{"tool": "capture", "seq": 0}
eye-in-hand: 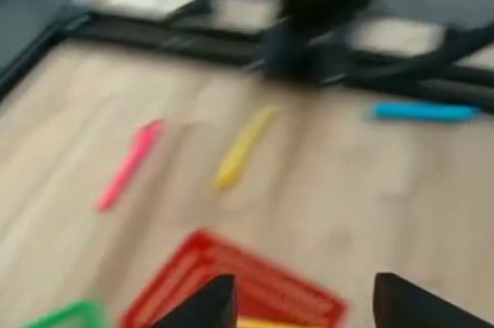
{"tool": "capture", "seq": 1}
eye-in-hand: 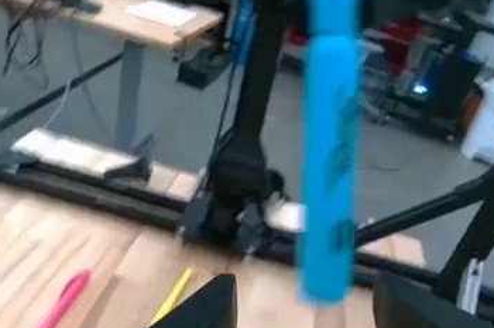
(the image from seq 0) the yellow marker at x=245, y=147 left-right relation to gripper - left
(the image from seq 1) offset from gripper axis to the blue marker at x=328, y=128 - 1 centimetre right, 3 centimetres up
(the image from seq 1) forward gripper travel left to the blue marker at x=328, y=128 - 5 centimetres
